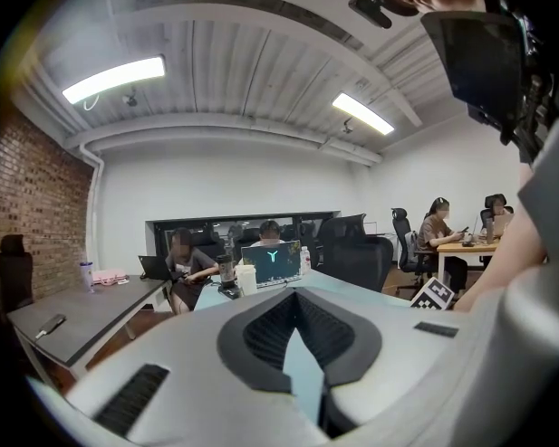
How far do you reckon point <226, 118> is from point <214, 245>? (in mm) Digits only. 1588
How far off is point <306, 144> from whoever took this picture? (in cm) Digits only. 191.6
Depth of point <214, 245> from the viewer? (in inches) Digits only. 66.3
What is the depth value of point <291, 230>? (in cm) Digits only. 242.5
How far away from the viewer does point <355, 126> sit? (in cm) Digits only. 193.6
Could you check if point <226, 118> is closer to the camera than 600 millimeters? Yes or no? no
